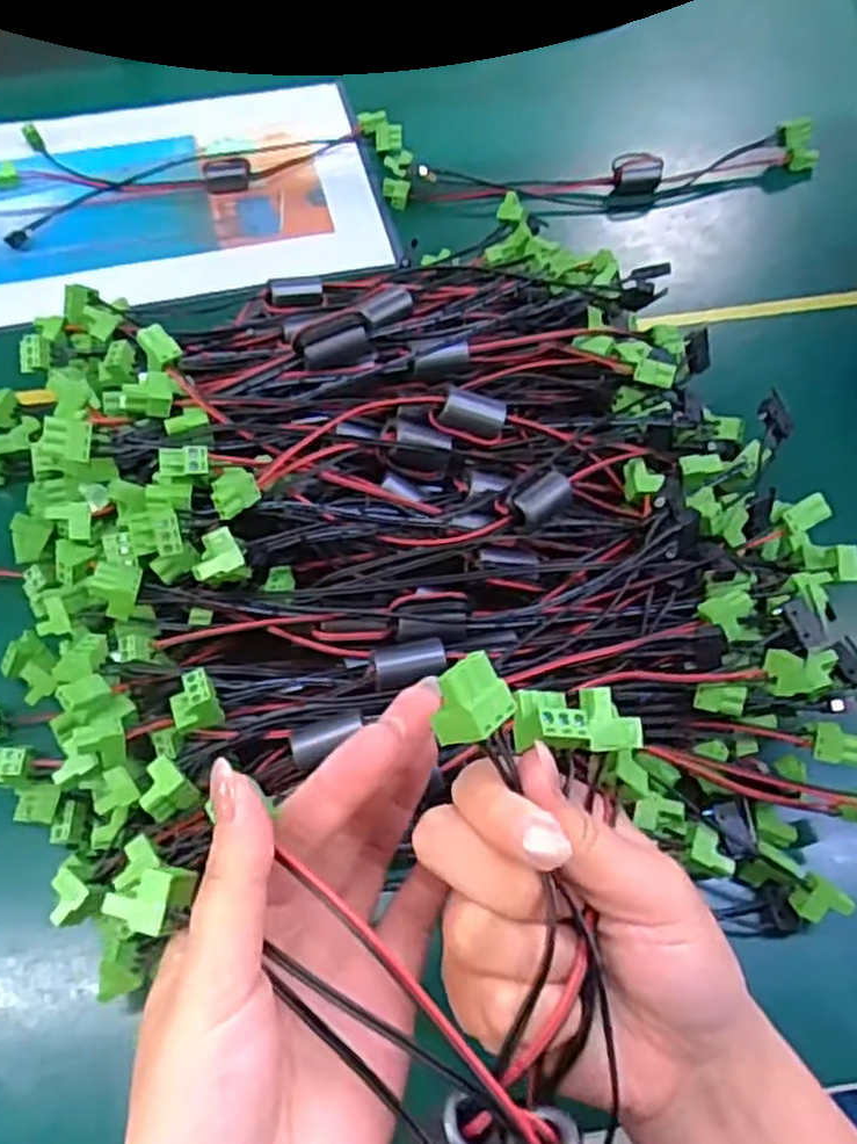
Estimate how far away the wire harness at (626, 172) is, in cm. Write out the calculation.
Edges: (376, 161), (815, 169)
Physical size ≈ 29.7 cm
Size in the image = √((815 − 376)² + (169 − 161)²) = 439 px
Focal length ≈ 870 px
Distance from the camera = focal length × physical size ÷ size in the image = 870 × 29.7 ÷ 439 = 58.9 cm
